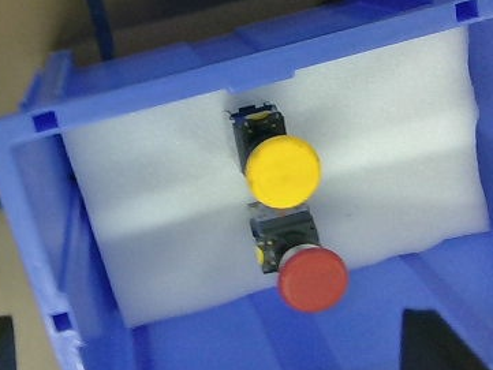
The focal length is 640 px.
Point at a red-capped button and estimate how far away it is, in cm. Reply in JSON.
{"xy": [313, 276], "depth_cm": 33.7}
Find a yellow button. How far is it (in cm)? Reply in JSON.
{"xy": [283, 167], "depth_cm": 32.8}
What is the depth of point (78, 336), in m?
0.298
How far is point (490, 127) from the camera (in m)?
0.396
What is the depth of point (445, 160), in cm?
40.9
